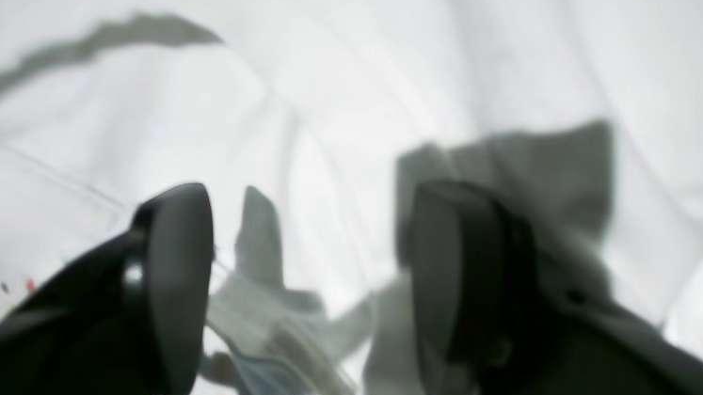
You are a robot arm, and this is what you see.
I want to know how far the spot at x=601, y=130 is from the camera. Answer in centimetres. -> 14.5 cm.
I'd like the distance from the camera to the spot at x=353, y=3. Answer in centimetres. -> 18.5 cm.
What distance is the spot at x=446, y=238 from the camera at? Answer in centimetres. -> 8.9 cm.
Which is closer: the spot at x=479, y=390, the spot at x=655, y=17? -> The spot at x=479, y=390.
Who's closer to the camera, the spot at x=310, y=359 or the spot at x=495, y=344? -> The spot at x=495, y=344.
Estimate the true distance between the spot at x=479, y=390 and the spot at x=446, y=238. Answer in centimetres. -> 2.7 cm.
